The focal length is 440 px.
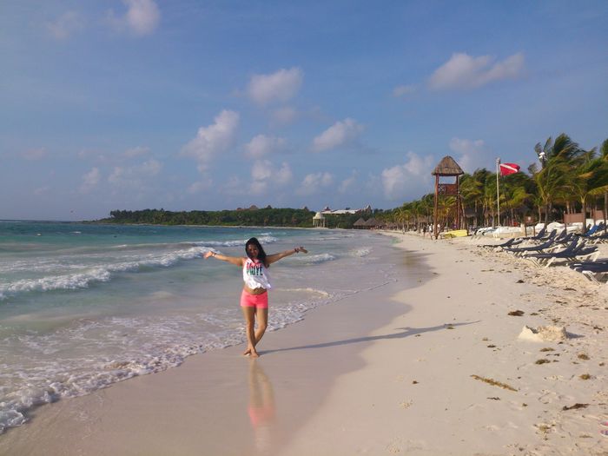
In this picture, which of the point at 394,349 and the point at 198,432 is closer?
the point at 198,432

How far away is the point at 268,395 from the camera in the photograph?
4449mm

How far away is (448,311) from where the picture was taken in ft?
27.5

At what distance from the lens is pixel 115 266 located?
57.2ft

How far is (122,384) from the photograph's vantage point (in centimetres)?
487

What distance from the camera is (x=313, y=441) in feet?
11.3

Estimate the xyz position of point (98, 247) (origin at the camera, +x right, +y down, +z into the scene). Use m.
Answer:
(-15.42, 1.50, 33.19)

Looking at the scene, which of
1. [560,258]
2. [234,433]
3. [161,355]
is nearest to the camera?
[234,433]

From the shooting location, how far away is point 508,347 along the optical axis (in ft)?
18.0

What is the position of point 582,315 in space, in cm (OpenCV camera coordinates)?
(447, 141, 709)

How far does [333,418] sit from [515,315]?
483 centimetres

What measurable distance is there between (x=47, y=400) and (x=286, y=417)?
2408mm

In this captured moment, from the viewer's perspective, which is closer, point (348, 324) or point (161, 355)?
point (161, 355)

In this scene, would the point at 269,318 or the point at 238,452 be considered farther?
the point at 269,318

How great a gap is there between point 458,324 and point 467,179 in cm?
5735

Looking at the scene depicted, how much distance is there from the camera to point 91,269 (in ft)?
53.9

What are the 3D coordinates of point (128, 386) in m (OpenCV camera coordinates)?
(-1.90, 1.72, 4.78)

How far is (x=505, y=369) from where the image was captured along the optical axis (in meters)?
4.70

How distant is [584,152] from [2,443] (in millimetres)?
48085

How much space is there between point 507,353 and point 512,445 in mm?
2299

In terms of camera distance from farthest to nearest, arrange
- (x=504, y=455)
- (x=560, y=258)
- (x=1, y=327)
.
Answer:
(x=560, y=258), (x=1, y=327), (x=504, y=455)

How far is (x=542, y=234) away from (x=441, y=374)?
2266 cm

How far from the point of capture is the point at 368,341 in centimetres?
659
